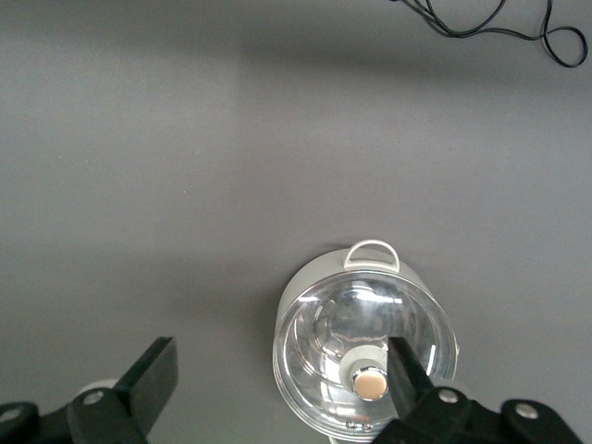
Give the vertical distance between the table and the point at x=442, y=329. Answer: 12.0 cm
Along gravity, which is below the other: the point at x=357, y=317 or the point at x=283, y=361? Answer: the point at x=357, y=317
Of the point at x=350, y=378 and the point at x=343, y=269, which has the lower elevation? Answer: the point at x=343, y=269
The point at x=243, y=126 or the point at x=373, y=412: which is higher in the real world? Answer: the point at x=373, y=412
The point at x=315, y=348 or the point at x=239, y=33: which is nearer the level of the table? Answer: the point at x=239, y=33
